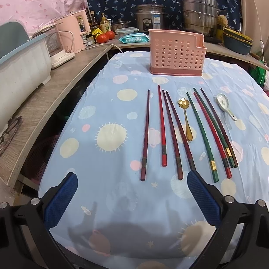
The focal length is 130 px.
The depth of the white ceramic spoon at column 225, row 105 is 287 mm.
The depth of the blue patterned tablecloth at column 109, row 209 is 176 mm.
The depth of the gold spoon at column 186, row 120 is 272 mm.
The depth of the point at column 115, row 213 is 171 mm.
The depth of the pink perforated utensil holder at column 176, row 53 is 335 mm.
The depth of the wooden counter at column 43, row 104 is 288 mm.
